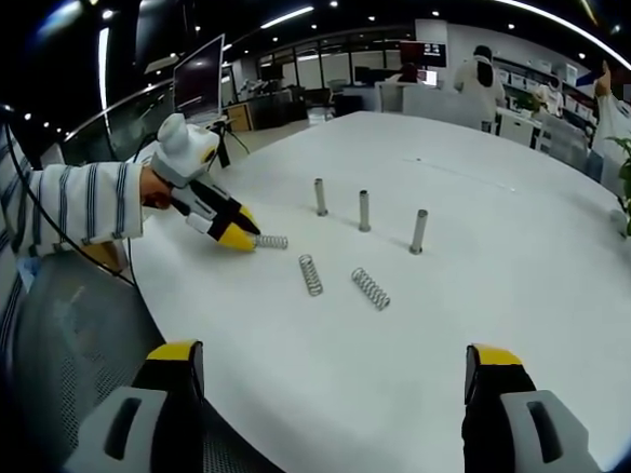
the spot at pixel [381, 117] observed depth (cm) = 93.8
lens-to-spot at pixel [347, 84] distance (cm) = 435.0
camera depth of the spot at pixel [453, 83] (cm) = 177.7
